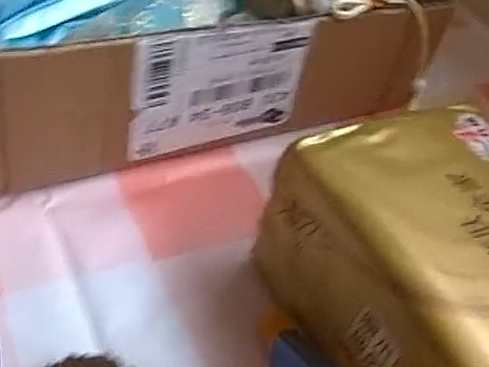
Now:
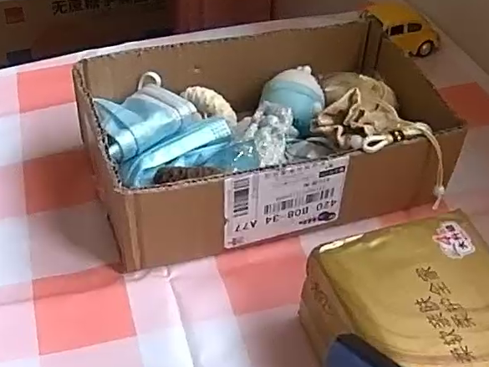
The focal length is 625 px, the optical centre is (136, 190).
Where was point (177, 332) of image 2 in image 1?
[65, 289]
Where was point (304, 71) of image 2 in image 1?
out of view
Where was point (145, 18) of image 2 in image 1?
out of view
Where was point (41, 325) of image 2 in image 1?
out of view
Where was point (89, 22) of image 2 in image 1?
out of view
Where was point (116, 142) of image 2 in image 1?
out of view
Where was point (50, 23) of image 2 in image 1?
out of view
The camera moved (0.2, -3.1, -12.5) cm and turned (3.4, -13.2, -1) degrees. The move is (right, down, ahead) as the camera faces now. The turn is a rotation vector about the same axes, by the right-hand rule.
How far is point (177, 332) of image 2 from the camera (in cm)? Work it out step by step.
Same point in image 1: (65, 289)
Lens distortion: small
Corrected for the turn = (65, 289) rotated by (-3.4, 13.2, 1) degrees = (208, 328)
Shift in x = 208 - 177 = 31 px
Pixels from centre = 208 - 136 = 72 px
Depth = (focal length * move right - pixels from centre * move ahead) / shift = (625 * 0.2 - 72 * (-12.5)) / 31 = (125 - (-900)) / 31 = 1025 / 31 = 33.1 cm
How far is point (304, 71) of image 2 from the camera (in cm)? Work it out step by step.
Same point in image 1: out of view, so can't triangulate
Estimated depth: about 42.2 cm
